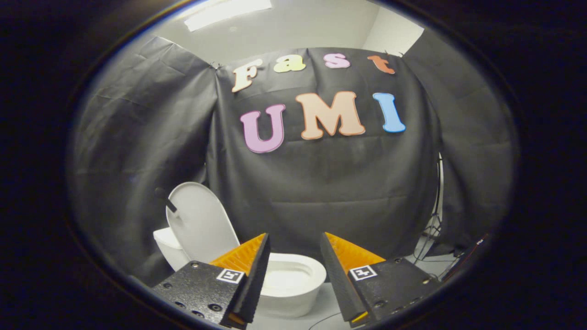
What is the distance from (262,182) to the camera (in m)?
0.790

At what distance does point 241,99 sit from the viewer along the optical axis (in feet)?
2.951

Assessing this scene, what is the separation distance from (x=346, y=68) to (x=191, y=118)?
112.5 cm

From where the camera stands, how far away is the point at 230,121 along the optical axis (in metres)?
0.897

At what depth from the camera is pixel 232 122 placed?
35.15 inches

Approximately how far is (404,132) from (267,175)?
829 mm

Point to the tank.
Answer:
[167, 250]

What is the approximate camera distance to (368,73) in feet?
2.363

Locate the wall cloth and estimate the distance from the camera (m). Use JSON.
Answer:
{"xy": [321, 183], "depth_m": 0.725}

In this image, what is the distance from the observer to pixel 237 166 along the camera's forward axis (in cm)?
84.0

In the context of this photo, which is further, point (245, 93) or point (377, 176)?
point (245, 93)

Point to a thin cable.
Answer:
[330, 318]

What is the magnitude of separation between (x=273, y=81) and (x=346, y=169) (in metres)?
0.833

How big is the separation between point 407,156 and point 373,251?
63.9 cm

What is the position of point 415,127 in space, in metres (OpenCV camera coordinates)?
(0.703, -0.282, 0.635)

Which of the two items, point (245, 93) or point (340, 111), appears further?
point (245, 93)

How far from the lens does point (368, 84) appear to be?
0.719 meters

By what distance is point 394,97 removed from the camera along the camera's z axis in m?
0.676

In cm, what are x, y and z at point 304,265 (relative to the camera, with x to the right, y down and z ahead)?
(3.1, 50.1, 52.0)

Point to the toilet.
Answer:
(293, 286)
